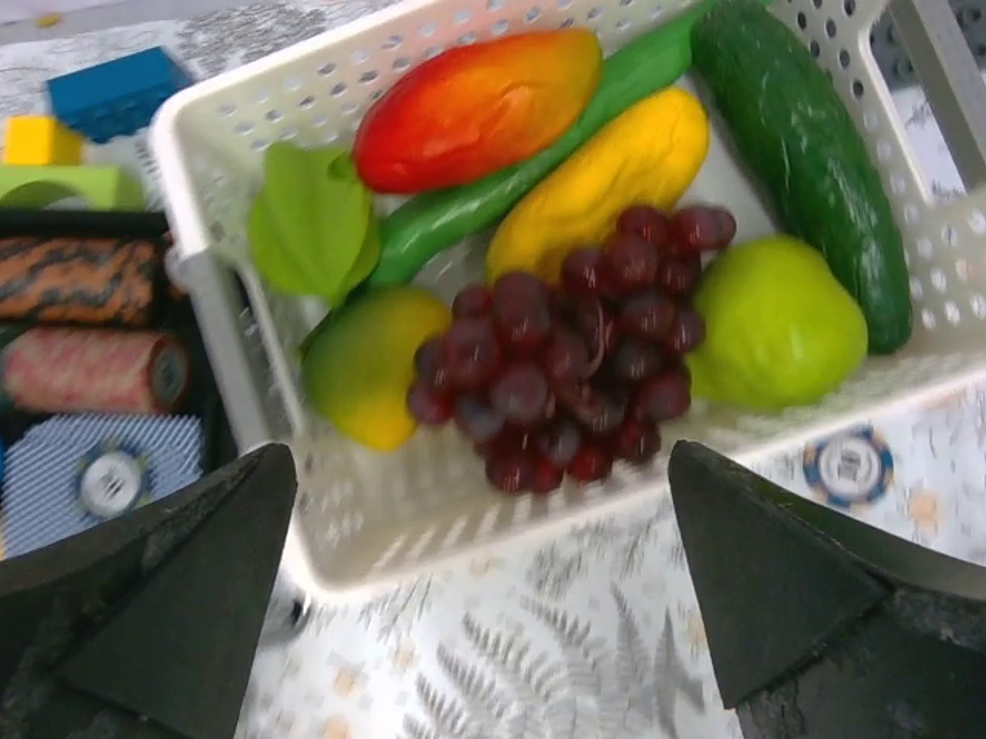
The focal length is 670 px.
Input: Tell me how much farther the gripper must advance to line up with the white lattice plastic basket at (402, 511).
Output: 0.073m
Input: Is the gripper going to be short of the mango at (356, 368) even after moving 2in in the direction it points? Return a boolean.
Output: true
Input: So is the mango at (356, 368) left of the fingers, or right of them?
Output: left
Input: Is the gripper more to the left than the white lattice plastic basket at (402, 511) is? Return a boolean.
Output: false
